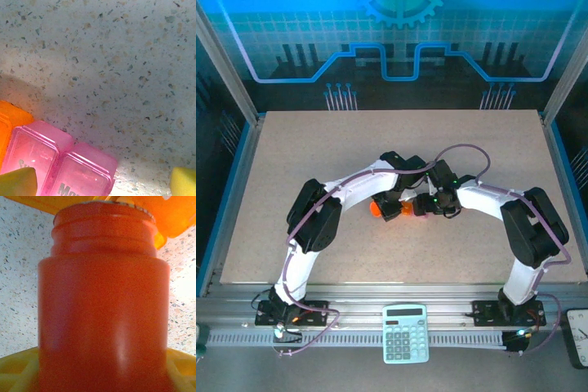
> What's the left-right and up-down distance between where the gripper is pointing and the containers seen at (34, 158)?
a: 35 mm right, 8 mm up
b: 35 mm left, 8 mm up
b
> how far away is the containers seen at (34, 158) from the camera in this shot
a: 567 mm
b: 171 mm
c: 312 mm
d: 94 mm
d
